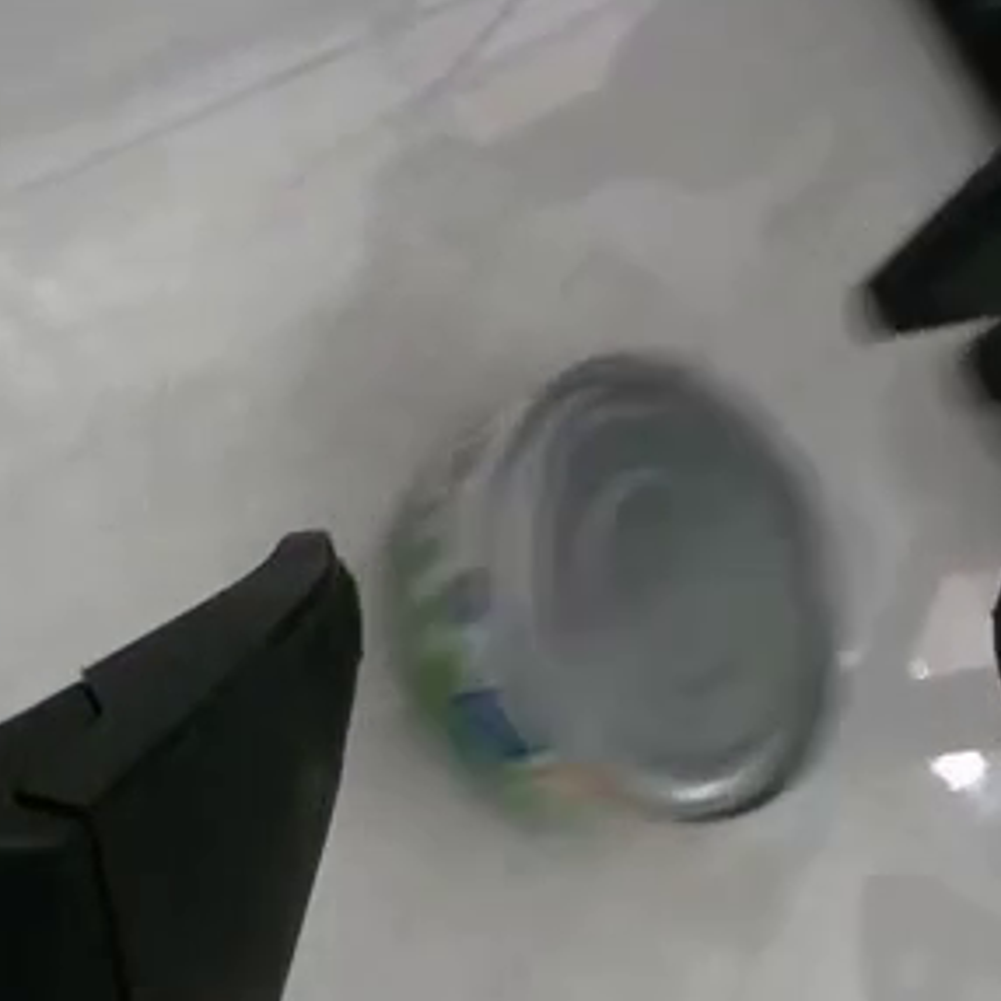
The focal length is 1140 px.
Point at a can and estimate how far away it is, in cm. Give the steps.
Position in the image: (610, 579)
Opposite edges: (612, 358), (612, 799)
Size in the image = 799 − 358 = 441 px
Physical size ≈ 7.6 cm
Distance = focal length × physical size / size in the image = 1140 × 7.6 / 441 = 19.6 cm
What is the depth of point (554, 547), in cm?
18.8
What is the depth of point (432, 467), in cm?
21.6
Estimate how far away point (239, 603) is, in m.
0.088
